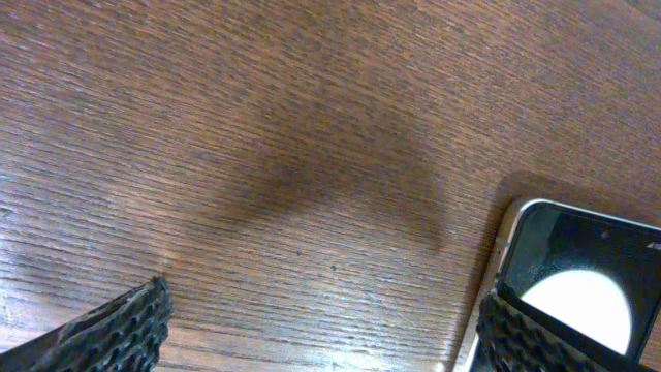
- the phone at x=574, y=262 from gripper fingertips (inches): 4
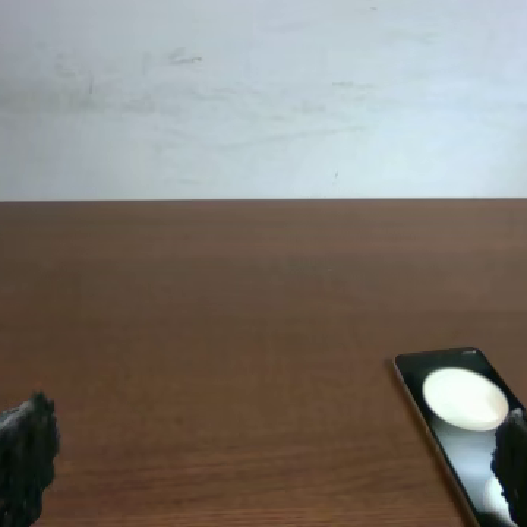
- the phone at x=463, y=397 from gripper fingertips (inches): 11
